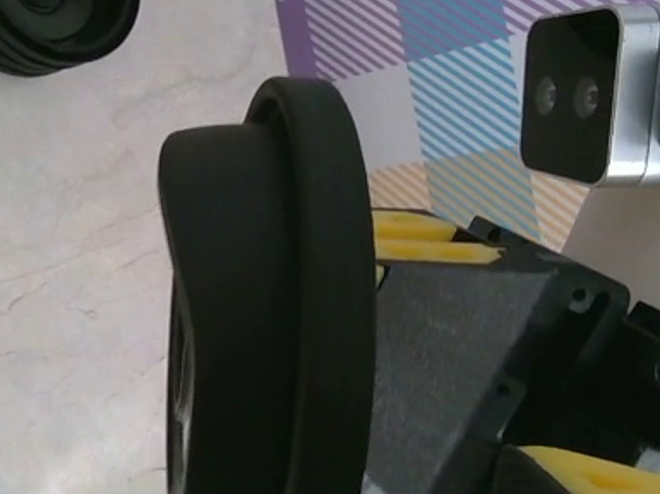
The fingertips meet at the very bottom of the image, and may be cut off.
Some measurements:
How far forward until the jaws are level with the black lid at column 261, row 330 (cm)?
Estimated 0.8 cm.

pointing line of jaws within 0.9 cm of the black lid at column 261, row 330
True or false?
false

